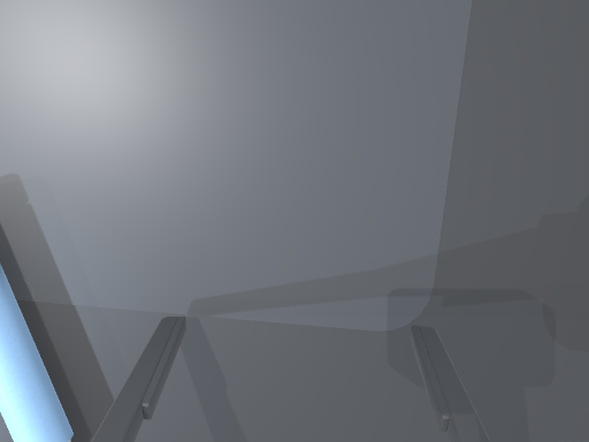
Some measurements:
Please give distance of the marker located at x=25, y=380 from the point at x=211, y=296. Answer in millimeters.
52 mm

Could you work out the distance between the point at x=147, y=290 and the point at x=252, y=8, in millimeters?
86 mm

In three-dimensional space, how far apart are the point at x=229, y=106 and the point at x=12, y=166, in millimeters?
63 mm

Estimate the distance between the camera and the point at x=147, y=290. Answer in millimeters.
135 mm

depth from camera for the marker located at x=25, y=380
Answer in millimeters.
122 mm

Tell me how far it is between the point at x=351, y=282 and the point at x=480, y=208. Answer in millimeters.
46 mm

